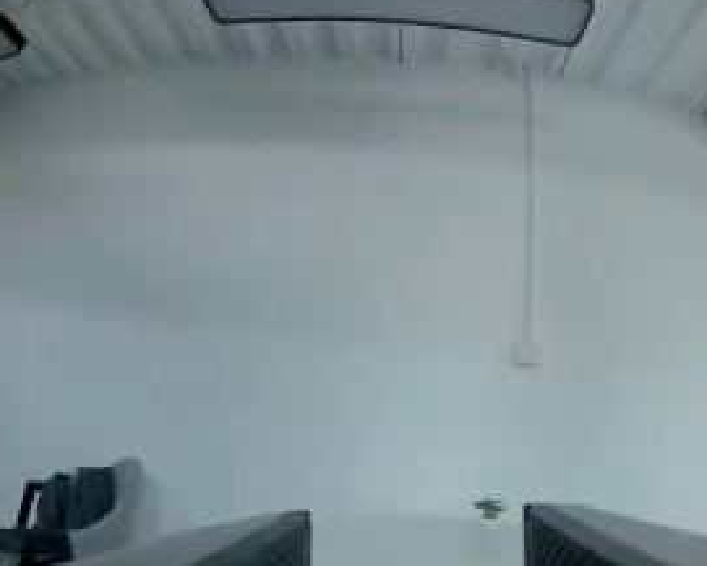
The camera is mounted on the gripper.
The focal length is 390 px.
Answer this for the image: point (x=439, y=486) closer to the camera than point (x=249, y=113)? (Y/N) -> Y
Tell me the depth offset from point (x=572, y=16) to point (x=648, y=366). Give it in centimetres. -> It's 23.6 cm farther away.
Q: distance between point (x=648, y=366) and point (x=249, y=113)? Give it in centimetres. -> 185.9 cm or so.
